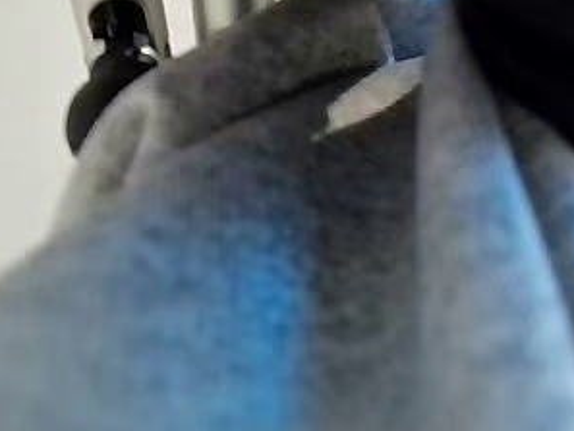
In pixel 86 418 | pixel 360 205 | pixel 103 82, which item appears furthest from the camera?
pixel 103 82

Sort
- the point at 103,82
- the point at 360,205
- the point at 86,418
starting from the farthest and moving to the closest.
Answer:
the point at 103,82 → the point at 360,205 → the point at 86,418

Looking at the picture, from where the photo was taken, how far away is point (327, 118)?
93 millimetres

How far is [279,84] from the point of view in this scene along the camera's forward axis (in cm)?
9.9

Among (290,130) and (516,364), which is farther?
(290,130)

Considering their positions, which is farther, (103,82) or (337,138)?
(103,82)

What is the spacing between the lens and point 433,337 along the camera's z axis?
0.07 m

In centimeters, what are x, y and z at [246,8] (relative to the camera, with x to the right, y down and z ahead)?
(-1.0, -4.9, 14.0)

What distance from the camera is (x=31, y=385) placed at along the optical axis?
6.2 centimetres

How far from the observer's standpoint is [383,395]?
0.226 ft

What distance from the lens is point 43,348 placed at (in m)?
0.06

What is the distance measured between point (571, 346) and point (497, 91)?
0.04m

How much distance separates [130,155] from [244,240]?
25 millimetres

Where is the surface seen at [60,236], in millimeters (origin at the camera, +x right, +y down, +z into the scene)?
(-29, 3, 77)

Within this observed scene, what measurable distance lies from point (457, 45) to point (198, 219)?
4.5 cm

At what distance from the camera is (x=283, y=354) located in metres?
0.07

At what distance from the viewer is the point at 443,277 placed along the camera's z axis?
0.07m

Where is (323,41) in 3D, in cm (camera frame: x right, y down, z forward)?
(0.6, -2.9, 9.9)

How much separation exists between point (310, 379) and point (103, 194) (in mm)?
41

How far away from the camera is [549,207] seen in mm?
76

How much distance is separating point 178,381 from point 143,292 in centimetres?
1.1

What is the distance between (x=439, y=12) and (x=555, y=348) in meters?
0.06
